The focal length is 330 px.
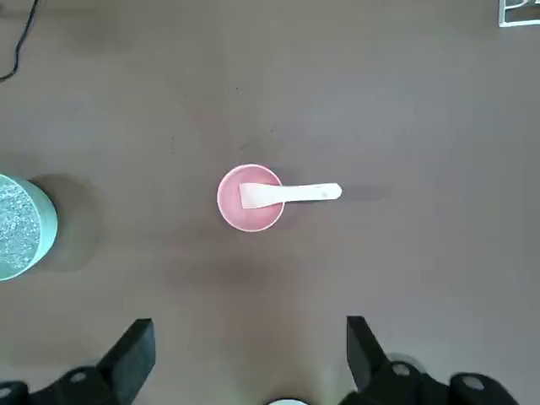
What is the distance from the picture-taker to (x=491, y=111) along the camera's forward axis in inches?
23.08

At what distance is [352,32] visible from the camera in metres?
0.59

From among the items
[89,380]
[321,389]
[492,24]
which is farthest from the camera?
[321,389]

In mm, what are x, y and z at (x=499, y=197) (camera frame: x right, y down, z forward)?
(427, -11, 605)

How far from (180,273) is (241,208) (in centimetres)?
19.2

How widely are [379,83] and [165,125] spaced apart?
1.343 feet

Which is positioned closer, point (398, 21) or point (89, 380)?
point (89, 380)

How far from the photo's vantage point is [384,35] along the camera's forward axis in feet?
1.92

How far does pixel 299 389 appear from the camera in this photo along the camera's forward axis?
0.68 m

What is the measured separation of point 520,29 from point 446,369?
25.56 inches

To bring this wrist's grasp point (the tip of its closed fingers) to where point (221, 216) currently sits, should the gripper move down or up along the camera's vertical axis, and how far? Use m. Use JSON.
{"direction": "up", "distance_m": 0.030}

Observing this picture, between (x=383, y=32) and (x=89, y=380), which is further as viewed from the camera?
(x=383, y=32)

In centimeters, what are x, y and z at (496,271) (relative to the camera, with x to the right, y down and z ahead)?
(43.3, 13.0, 62.2)

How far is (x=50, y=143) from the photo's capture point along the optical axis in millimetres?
653

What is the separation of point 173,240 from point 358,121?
42.9 centimetres

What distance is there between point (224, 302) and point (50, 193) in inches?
16.60

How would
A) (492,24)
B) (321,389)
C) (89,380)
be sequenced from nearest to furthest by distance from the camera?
(89,380), (492,24), (321,389)

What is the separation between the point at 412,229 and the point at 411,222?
13mm

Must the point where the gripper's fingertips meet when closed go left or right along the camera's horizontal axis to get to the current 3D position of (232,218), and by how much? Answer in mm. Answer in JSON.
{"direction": "left", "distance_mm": 62}

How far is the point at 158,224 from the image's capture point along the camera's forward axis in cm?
65.9

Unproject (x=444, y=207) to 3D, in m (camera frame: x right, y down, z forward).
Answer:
(0.328, 0.008, 0.615)

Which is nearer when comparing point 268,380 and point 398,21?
point 398,21

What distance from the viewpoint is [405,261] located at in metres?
0.63

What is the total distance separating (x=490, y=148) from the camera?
0.59 metres

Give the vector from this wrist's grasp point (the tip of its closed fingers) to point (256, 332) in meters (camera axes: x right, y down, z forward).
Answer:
(-0.021, 0.212, 0.517)

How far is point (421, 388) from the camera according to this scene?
8.9 centimetres

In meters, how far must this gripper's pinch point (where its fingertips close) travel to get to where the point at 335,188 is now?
0.40
